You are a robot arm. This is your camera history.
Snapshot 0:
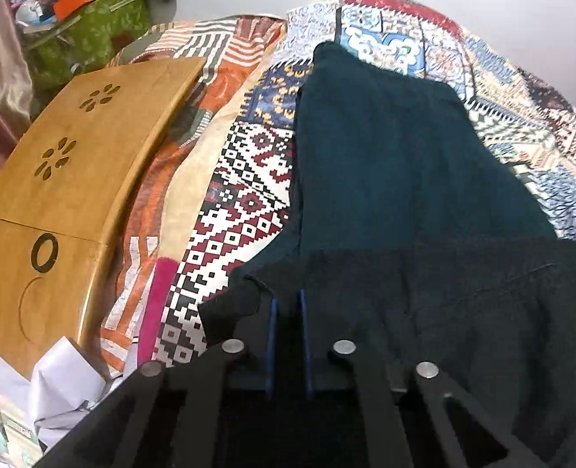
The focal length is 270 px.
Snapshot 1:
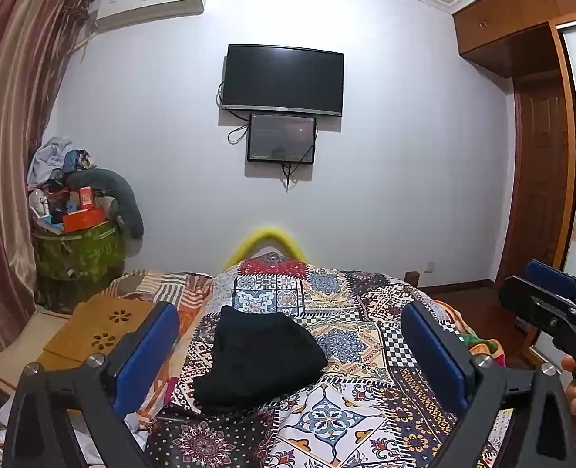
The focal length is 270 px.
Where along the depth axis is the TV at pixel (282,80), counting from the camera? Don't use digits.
One hundred thirty-nine centimetres
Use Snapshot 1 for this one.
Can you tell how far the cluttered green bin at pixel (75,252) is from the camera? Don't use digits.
One hundred thirteen centimetres
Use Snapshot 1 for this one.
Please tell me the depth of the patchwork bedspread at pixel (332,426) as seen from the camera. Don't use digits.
Thirty-two centimetres
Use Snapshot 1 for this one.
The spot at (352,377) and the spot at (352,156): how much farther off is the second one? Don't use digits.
One hundred eighteen centimetres
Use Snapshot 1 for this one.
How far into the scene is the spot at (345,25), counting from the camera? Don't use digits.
One hundred thirty-nine centimetres
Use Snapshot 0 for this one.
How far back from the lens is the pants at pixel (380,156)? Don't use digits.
Twenty centimetres
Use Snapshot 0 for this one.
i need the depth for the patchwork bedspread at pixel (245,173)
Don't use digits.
Twenty-two centimetres
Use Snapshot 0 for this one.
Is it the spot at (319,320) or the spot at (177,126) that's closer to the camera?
The spot at (319,320)
